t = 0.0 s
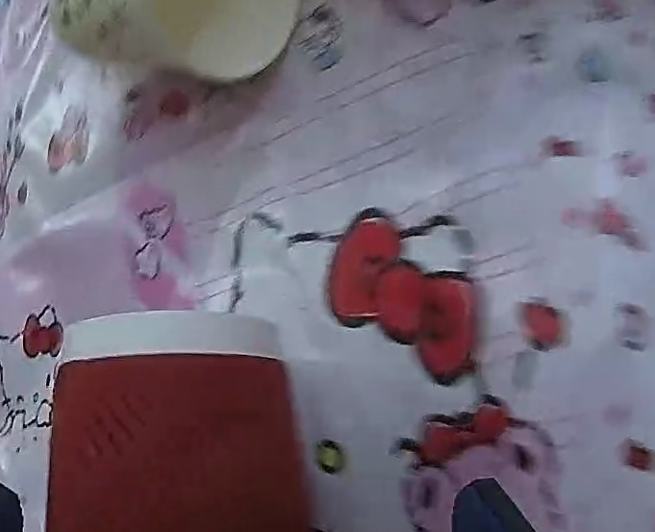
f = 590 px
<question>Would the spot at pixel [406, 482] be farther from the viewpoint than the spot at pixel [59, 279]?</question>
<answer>no</answer>
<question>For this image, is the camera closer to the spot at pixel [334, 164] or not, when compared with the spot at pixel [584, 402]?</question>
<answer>no</answer>
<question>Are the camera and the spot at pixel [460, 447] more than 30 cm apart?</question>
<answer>no</answer>
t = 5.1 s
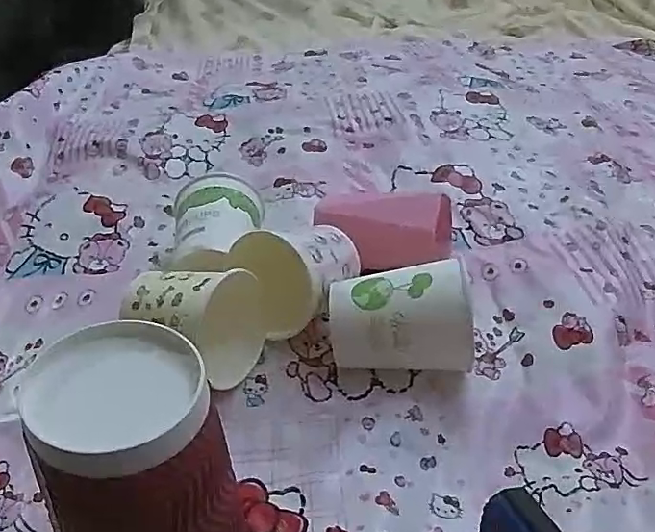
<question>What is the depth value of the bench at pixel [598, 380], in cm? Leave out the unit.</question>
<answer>33.7</answer>
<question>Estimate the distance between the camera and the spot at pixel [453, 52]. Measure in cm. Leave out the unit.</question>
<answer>89.8</answer>
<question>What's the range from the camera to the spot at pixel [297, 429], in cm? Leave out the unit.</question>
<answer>32.7</answer>
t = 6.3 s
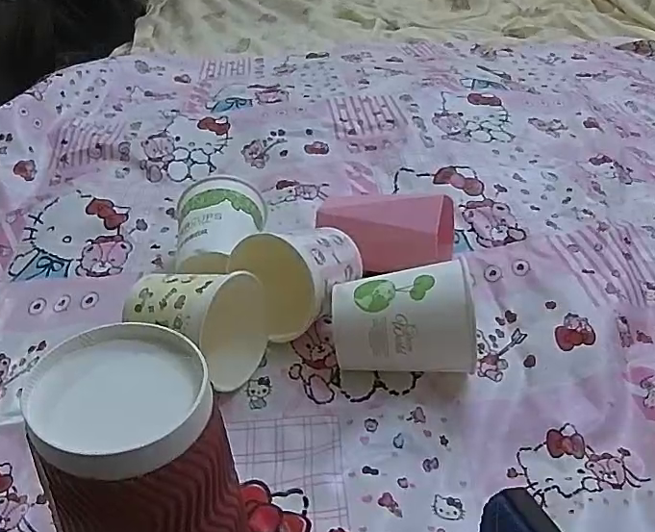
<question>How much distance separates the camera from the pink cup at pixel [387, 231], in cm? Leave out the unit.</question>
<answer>41.3</answer>
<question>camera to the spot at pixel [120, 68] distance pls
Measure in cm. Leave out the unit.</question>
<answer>81.7</answer>
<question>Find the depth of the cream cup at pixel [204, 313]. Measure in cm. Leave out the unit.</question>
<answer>31.6</answer>
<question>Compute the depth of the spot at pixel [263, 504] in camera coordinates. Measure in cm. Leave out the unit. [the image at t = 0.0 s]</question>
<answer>12.3</answer>
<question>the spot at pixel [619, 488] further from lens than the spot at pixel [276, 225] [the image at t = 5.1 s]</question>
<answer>no</answer>
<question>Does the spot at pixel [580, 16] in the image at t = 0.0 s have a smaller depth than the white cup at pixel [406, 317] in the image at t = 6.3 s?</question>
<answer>yes</answer>
